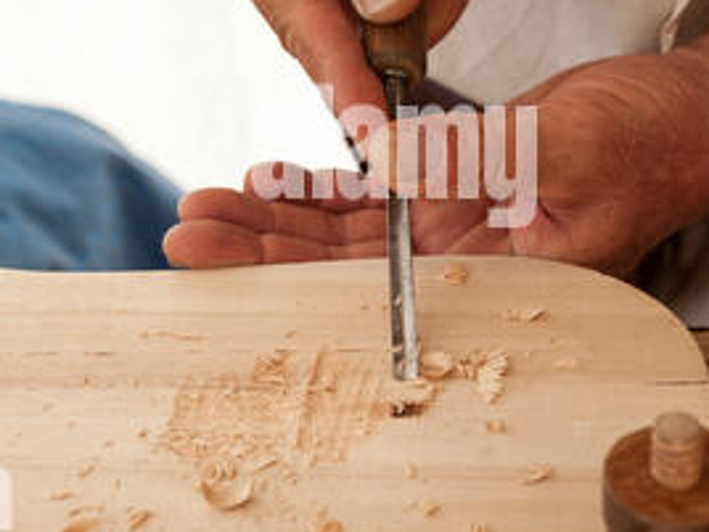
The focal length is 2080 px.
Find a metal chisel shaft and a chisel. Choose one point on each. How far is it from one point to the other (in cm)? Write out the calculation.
Metal chisel shaft: pixel (400, 263), depth ≈ 84.8 cm
Chisel: pixel (400, 80), depth ≈ 88.5 cm
Offset across the image ≈ 7.6 cm
Depth offset = 88.5 − 84.8 = 3.7 cm
Straight-line distance = √(offset across the image² + depth offset²) = √(7.6² + 3.7²) = 8.5 cm
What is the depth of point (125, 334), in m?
0.857
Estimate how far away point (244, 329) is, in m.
0.861
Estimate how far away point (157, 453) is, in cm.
79.7
